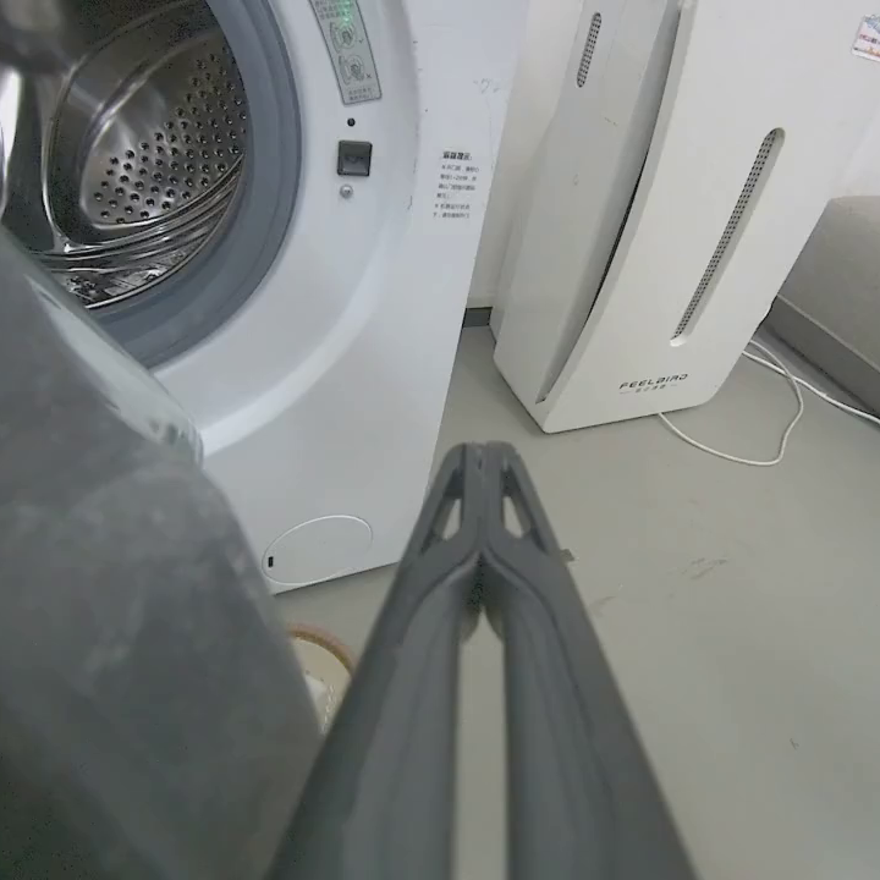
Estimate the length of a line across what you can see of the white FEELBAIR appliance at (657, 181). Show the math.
True size ≈ 40.1 cm
Opposite edges: (546, 133), (802, 246)
Size in pixels = √((802 − 546)² + (246 − 133)²) = 280 px
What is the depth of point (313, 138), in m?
0.373
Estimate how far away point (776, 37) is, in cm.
61.0
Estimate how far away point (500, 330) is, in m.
1.060
